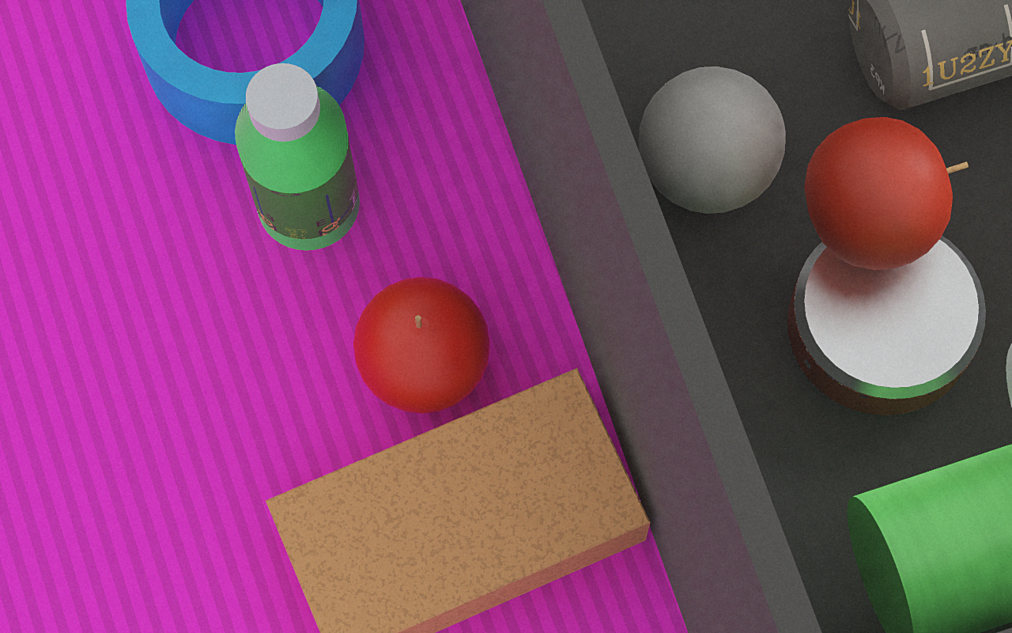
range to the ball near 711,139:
948 millimetres.
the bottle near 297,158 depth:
915 millimetres.
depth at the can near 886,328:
949 millimetres.
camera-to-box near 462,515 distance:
925 millimetres.
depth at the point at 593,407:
940 millimetres.
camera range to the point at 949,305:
953 millimetres.
